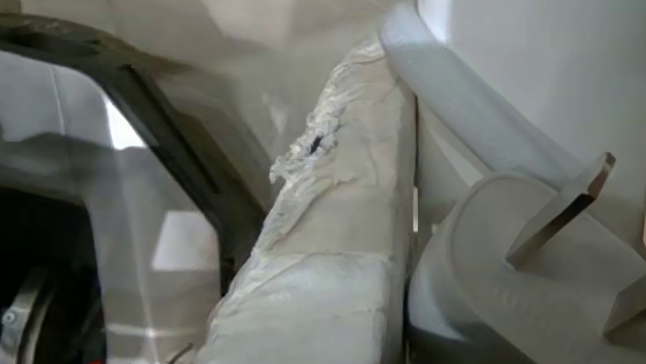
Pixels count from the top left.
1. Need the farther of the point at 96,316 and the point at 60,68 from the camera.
point at 96,316
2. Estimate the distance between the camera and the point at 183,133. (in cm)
60.4
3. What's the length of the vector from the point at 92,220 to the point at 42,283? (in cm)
9.2
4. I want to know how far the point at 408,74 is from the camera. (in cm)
10.4
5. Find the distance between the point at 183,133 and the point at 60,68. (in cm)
10.1
